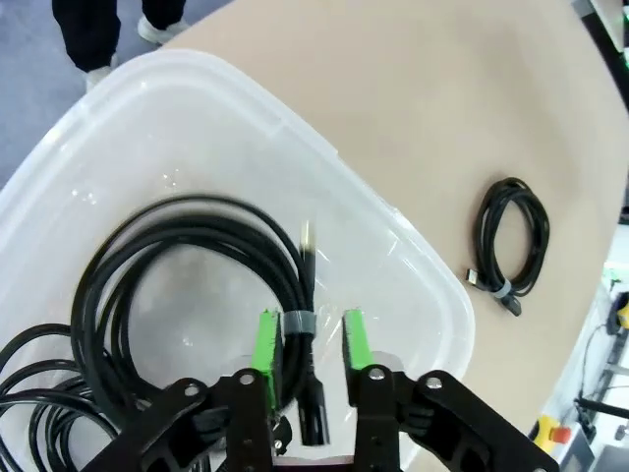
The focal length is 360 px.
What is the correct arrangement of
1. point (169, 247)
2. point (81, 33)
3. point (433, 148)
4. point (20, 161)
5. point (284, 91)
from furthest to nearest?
point (20, 161) > point (81, 33) > point (433, 148) > point (284, 91) > point (169, 247)

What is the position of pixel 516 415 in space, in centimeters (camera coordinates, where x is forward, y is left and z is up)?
(36.3, -25.8, -21.8)

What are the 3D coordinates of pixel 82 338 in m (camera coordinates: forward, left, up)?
(0.151, 0.118, -0.049)

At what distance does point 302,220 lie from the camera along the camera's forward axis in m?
0.248

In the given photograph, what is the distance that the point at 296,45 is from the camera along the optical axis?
258 mm

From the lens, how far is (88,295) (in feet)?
0.517

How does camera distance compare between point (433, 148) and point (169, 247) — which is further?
point (433, 148)

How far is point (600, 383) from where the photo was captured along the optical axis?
0.770 meters

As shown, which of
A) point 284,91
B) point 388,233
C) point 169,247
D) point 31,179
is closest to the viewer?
point 31,179

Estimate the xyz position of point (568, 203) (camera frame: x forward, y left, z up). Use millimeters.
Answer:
(408, -358, 56)

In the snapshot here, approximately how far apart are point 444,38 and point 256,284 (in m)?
0.317

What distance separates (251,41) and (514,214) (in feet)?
1.043

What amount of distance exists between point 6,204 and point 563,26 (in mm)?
797

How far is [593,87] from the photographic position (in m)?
0.486

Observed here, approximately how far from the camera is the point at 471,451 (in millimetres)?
79

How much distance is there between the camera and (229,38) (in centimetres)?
23.8

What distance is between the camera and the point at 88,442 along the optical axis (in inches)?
7.05

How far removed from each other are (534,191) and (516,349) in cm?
18.9

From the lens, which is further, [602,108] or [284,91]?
[602,108]

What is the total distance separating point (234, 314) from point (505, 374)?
1.034 feet

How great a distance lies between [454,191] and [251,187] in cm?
19.5

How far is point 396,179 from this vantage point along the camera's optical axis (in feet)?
0.952

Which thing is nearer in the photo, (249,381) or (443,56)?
(249,381)
